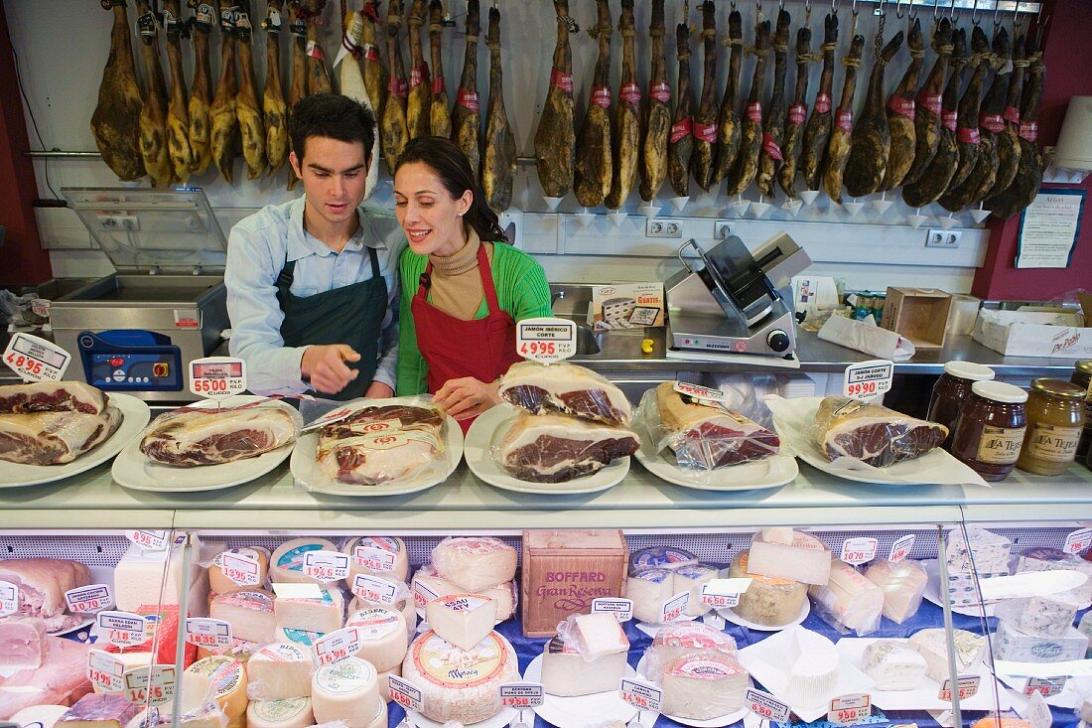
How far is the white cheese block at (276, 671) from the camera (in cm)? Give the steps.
Edges: (246, 670), (314, 670)
True span ≈ 16.4 cm
Span in the image = 314 − 246 = 68 px
Focal length ≈ 700 px
Distance from the camera = focal length × true span / span in the image = 700 × 16.4 / 68 = 168.8 cm
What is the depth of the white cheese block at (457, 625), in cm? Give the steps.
Edges: (425, 618), (496, 618)
True span ≈ 17.7 cm
Span in the image = 496 − 425 = 71 px
Distance from the camera = focal length × true span / span in the image = 700 × 17.7 / 71 = 174.5 cm
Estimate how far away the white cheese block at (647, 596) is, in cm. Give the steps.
Edges: (651, 569), (651, 623)
True span ≈ 14.1 cm
Span in the image = 623 − 569 = 54 px
Distance from the camera = focal length × true span / span in the image = 700 × 14.1 / 54 = 182.8 cm
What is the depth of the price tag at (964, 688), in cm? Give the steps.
Edges: (940, 690), (979, 685)
True span ≈ 10.0 cm
Span in the image = √((979 − 940)² + (690 − 685)²) = 39 px
Distance from the camera = focal length × true span / span in the image = 700 × 10.0 / 39 = 179.5 cm
